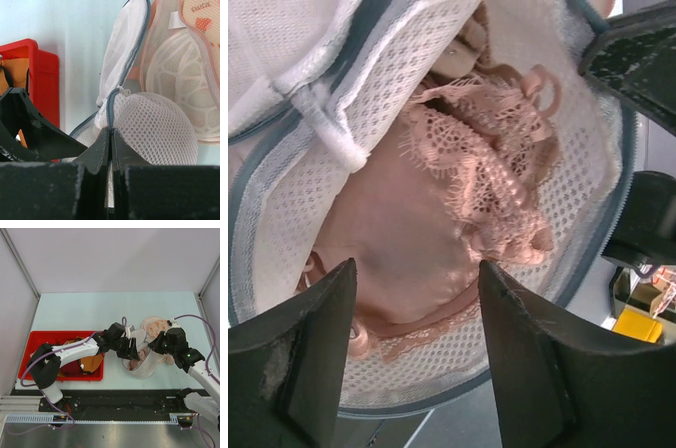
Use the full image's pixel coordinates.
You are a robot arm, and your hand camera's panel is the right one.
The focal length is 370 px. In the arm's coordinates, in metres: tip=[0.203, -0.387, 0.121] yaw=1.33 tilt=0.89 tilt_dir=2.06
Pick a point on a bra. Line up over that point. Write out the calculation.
Bra: pixel (399, 235)
Going straight down, the gripper lands at: (371, 249)
Gap right in the image ≈ 0.009 m
Gap up in the image ≈ 0.007 m
Image right, in the arm's axes = (cos(yaw), sin(yaw)) = (cos(1.33), sin(1.33)) = (0.238, 0.971)
Image up, in the arm's axes = (-sin(yaw), cos(yaw)) = (-0.971, 0.238)
Move = gap right × image right + gap up × image up = 0.009 × (0.238, 0.971) + 0.007 × (-0.971, 0.238) = (-0.005, 0.010) m
New position = tip + move = (0.203, -0.387) + (-0.005, 0.010) = (0.198, -0.377) m
Length of the move = √((-0.005)² + 0.010²) = 0.011 m
Lined up already (within 0.02 m)? 0.011 < 0.02, so yes
